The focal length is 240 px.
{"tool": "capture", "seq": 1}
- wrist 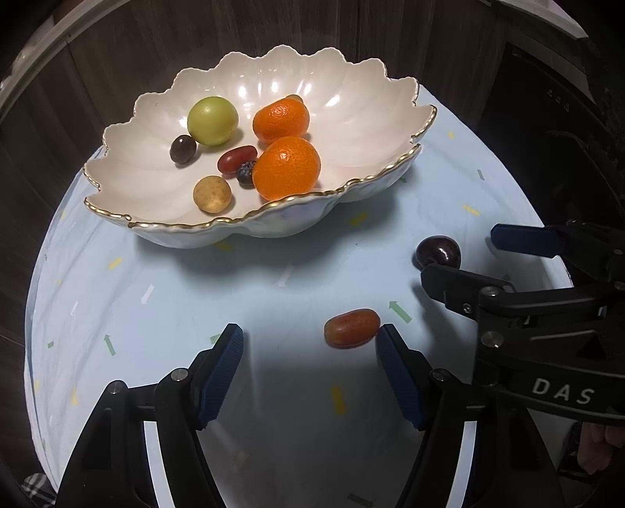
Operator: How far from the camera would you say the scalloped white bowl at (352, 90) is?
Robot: 0.202 m
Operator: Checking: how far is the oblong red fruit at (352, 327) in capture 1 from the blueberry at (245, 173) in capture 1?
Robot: 0.128 m
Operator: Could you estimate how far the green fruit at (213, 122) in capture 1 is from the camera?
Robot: 0.168 m
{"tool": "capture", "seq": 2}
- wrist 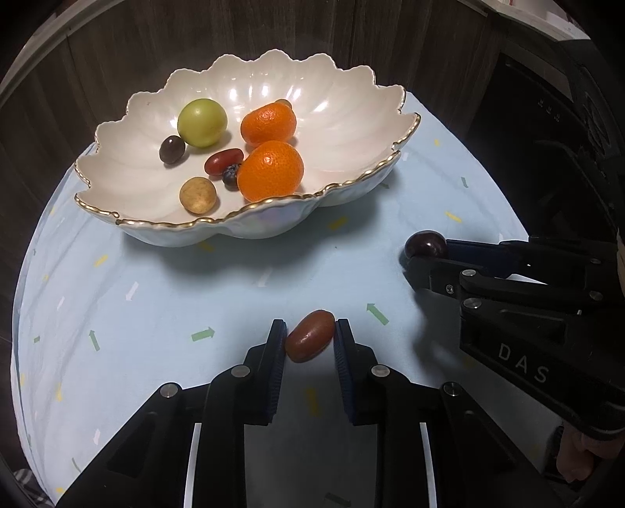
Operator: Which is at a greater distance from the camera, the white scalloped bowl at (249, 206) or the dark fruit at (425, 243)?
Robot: The dark fruit
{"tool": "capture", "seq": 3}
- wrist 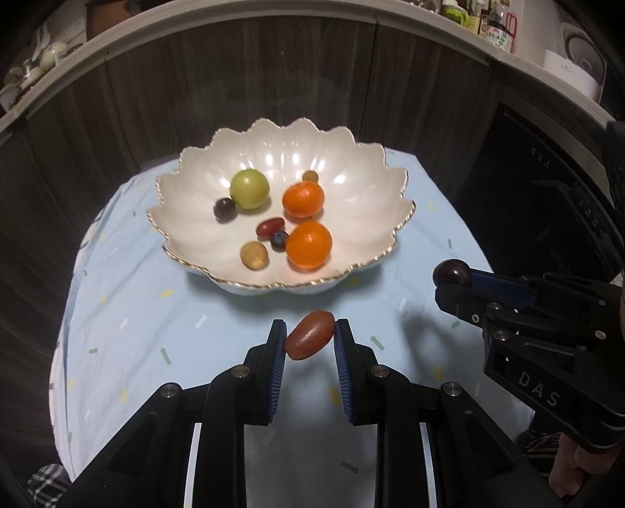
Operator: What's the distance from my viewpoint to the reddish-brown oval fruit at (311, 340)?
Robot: 0.113 m
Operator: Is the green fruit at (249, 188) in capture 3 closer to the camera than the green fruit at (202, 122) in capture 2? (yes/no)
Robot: No
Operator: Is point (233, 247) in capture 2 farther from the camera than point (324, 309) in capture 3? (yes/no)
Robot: No
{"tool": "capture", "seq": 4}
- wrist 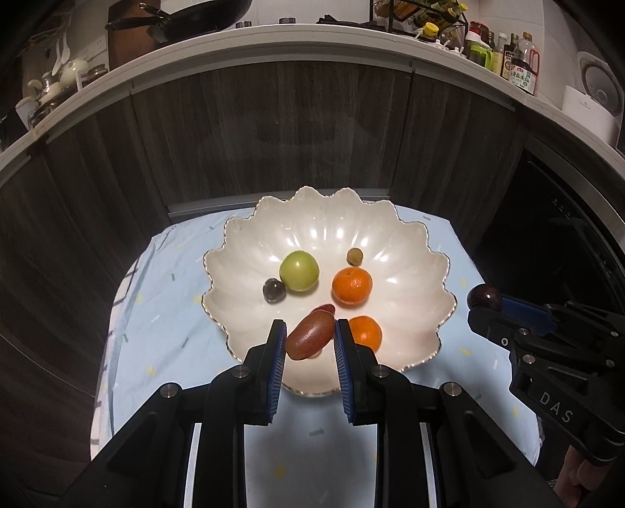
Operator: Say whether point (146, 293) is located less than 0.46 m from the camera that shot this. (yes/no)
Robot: Yes
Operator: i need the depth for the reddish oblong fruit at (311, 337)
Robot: 0.112 m
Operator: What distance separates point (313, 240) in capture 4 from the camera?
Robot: 0.353 m
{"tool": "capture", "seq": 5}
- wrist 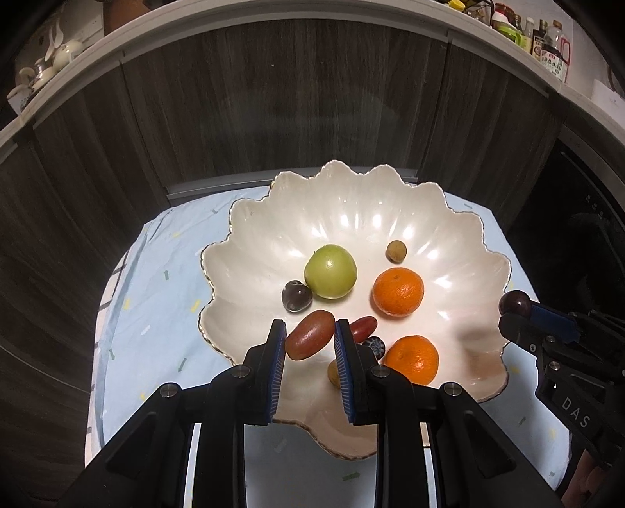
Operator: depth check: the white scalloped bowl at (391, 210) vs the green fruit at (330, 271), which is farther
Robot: The white scalloped bowl
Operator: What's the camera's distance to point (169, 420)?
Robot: 0.049 m
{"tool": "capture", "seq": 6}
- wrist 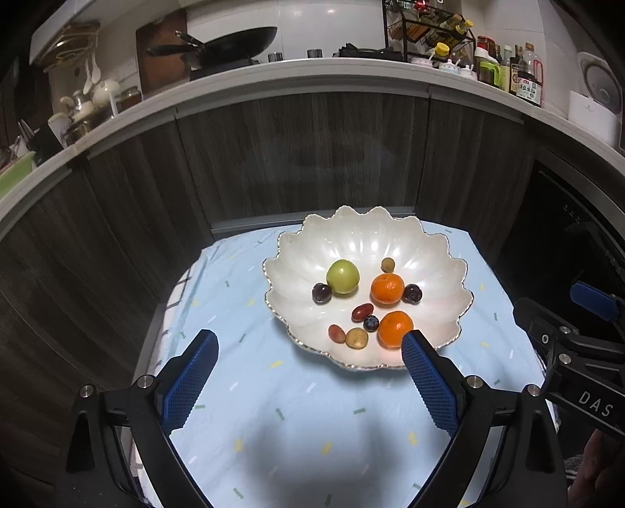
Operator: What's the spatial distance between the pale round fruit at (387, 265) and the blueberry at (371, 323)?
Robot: 0.113 m
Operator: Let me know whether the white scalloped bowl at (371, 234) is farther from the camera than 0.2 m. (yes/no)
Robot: Yes
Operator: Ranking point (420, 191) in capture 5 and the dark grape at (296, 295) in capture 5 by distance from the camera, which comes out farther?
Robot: Point (420, 191) in capture 5
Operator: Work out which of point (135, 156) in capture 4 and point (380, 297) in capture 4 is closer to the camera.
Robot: Point (380, 297) in capture 4
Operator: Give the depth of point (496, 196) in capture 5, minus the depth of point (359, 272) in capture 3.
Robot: 0.293 m
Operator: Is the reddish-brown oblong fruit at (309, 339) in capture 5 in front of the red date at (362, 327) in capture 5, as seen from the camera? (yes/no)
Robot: Yes
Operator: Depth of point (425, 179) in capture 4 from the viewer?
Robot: 0.562 m
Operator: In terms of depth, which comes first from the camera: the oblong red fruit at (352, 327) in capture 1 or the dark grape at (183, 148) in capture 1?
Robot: The oblong red fruit
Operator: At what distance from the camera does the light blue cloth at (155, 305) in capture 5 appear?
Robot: 0.227 m
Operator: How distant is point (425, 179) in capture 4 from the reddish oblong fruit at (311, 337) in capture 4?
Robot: 0.608 m
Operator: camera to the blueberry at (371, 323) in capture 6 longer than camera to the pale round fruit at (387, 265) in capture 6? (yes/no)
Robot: No
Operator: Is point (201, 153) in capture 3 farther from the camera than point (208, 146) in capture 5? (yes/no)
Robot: No
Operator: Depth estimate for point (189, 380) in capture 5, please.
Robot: 0.183 m
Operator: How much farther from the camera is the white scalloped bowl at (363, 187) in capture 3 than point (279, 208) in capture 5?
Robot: 0.046 m
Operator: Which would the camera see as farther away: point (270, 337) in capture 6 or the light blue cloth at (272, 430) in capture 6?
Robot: Point (270, 337) in capture 6
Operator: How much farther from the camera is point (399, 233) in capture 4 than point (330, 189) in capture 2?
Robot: 0.219 m
